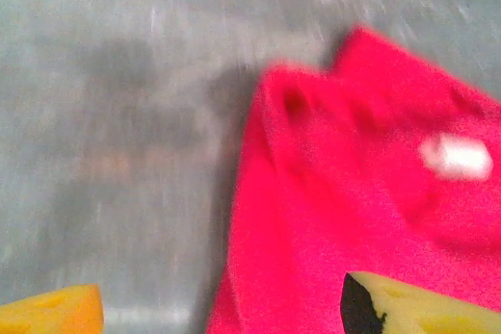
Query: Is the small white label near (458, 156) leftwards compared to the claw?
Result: Nope.
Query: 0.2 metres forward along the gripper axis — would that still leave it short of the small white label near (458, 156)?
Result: Nope.
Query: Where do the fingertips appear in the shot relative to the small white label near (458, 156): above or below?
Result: Below.
